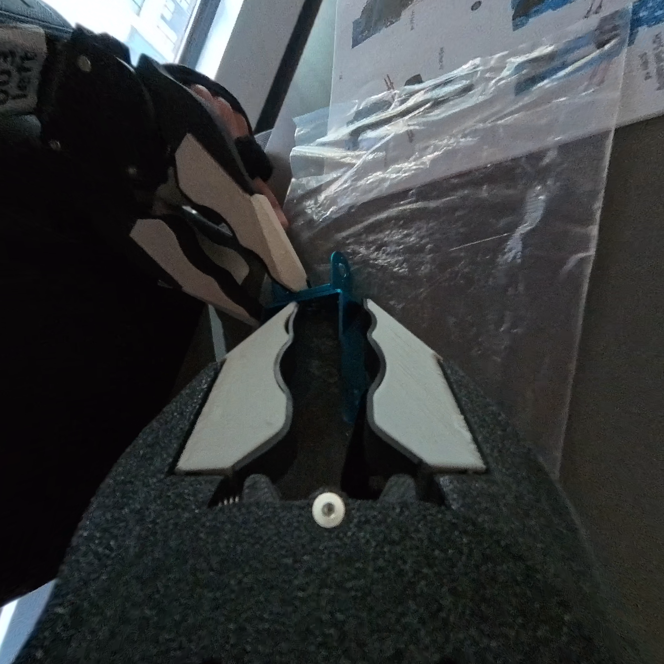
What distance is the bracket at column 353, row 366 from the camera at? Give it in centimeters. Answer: 14.3 centimeters, roughly.
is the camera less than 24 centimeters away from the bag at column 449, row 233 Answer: yes
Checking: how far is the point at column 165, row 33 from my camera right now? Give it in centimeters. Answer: Maybe 145.4 centimeters.
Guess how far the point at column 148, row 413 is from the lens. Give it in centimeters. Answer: Approximately 23.8 centimeters.
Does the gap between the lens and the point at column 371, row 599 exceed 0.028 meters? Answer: yes
